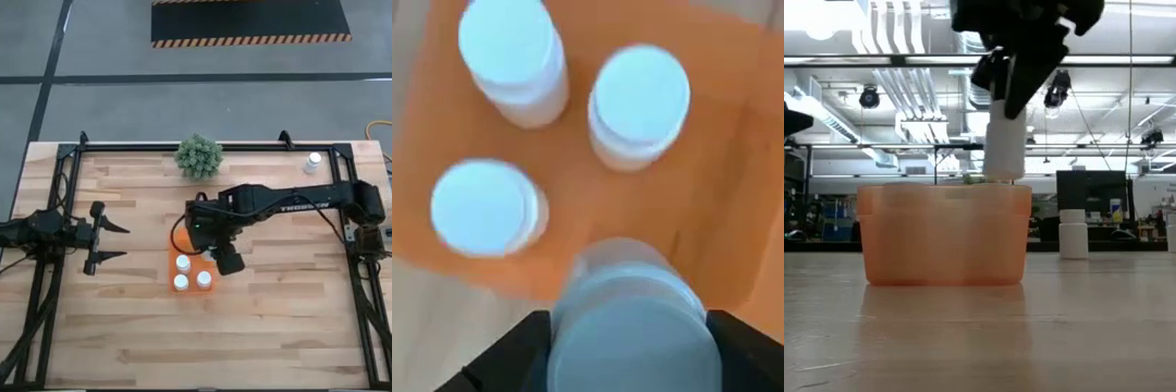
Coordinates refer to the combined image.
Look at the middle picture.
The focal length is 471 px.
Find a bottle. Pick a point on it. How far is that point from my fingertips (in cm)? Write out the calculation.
Where the fingertips would meet: pixel (639, 338), depth ≈ 10.9 cm
Bottle: pixel (635, 371), depth ≈ 9.1 cm
Ahead = object depth − fingertip depth = 9.1 − 10.9 = -1.8 cm
Right of the fingertips ≈ -0.3 cm
Down from the fingertips ≈ 0.3 cm
Straight-line distance = √(ahead² + right² + down²) = √((-1.8)² + (-0.3)² + 0.3²) = 1.8 cm
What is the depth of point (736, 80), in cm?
24.2
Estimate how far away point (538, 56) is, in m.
0.171
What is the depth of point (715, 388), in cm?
9.1
